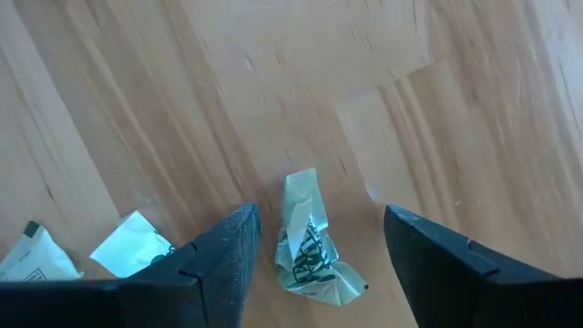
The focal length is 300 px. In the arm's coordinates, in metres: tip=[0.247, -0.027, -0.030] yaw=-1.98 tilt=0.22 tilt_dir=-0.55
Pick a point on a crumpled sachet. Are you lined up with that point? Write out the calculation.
Crumpled sachet: at (308, 245)
Going straight down, the gripper lands at: (324, 216)
Offset right in the image ≈ -0.007 m
Offset up in the image ≈ -0.004 m
Image right, in the arm's axes = (cos(yaw), sin(yaw)) = (cos(-1.98), sin(-1.98)) = (-0.398, -0.917)
Image up, in the arm's axes = (-sin(yaw), cos(yaw)) = (0.917, -0.398)
Move = offset right * image right + offset up * image up = -0.007 * (-0.398, -0.917) + (-0.004) * (0.917, -0.398) = (-0.001, 0.008) m
New position = tip + move = (0.247, -0.027) + (-0.001, 0.008) = (0.246, -0.019) m
Length of the move = sqrt((-0.001)^2 + 0.008^2) = 0.008 m
Lined up (within 0.02 m)? 0.008 < 0.02, so yes
